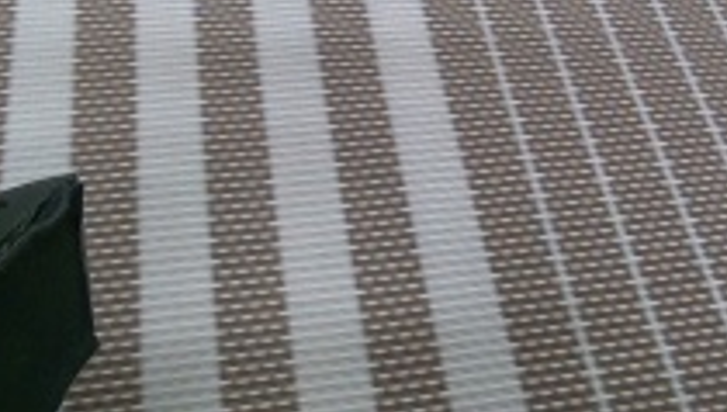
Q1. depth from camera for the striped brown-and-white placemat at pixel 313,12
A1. 14.8 centimeters

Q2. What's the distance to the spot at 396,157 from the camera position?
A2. 13.5 centimeters

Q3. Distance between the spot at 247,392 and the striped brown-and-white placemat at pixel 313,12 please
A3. 7.5 centimeters

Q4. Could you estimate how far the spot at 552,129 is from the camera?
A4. 14.1 centimeters

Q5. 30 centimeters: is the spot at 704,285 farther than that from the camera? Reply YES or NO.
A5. NO

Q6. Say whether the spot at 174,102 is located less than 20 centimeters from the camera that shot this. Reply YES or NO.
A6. YES

